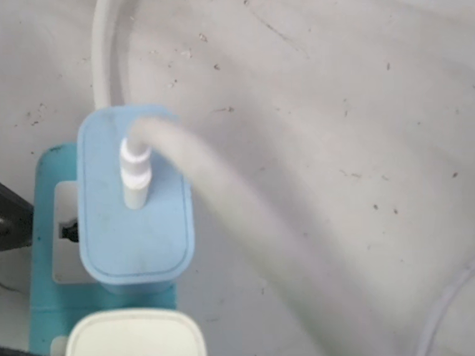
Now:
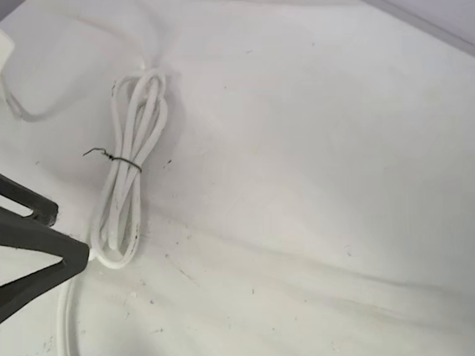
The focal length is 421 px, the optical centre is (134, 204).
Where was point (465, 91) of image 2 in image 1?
out of view
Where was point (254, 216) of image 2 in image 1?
out of view
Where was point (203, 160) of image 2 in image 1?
out of view
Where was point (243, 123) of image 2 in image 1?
out of view
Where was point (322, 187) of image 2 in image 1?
out of view
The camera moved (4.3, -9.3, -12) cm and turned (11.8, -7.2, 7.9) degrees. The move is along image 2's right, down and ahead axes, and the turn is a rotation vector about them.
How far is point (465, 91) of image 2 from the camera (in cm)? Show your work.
Same point in image 1: out of view, so can't triangulate
Depth ~ 31.5 cm
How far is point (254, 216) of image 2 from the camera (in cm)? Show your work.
Same point in image 1: out of view, so can't triangulate
Depth ~ 31.9 cm
